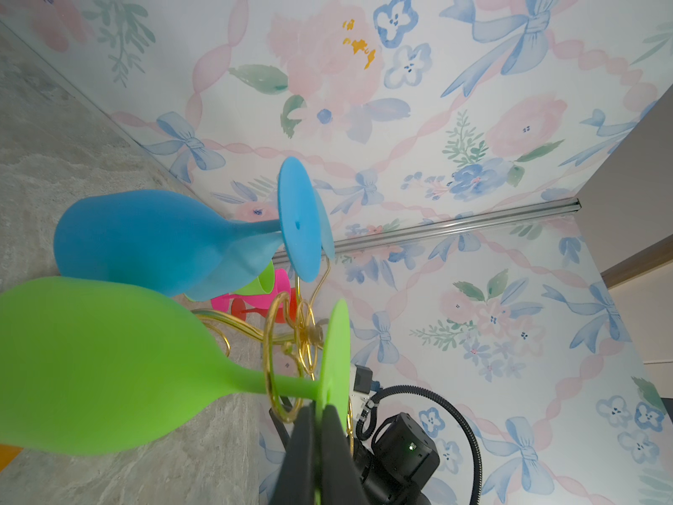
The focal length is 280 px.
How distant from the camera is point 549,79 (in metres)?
0.519

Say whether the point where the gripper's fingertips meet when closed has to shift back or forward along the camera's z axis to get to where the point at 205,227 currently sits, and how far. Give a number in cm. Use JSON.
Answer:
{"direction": "forward", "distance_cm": 9.4}

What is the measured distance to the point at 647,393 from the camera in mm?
674

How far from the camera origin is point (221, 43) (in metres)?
0.387

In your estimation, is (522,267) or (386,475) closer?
(386,475)

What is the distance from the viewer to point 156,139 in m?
0.505

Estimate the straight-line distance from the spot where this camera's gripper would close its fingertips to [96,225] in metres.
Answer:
0.184

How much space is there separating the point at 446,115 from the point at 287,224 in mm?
512

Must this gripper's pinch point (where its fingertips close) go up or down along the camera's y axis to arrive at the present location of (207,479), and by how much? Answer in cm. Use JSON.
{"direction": "down", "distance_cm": 36.1}

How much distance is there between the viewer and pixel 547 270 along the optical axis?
32.25 inches

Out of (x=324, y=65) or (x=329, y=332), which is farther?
(x=324, y=65)

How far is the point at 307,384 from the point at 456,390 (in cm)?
78.1

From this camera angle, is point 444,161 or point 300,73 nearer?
point 300,73

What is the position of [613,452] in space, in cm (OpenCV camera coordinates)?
(59.5, 40.3, 64.9)

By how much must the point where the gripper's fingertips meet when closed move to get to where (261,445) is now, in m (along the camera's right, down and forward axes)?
(-0.213, 0.474, 0.708)

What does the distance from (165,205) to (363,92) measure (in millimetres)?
410

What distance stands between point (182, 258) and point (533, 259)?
0.923 meters

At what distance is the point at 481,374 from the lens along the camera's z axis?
757 millimetres

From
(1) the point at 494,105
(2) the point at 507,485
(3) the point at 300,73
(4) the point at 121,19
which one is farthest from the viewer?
(2) the point at 507,485

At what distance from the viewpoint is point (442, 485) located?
2.249ft

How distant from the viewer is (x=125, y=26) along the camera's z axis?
1.154 feet

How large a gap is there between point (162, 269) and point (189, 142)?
438 millimetres

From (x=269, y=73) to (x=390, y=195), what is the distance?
423 mm

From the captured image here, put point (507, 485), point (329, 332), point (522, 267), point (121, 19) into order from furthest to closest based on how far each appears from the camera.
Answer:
1. point (522, 267)
2. point (507, 485)
3. point (121, 19)
4. point (329, 332)

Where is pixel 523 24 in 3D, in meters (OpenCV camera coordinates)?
(0.264, -0.304, 0.434)

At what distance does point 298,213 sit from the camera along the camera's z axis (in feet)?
0.585

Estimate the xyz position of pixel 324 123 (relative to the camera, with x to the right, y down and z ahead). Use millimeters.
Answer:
(-25, -224, 534)
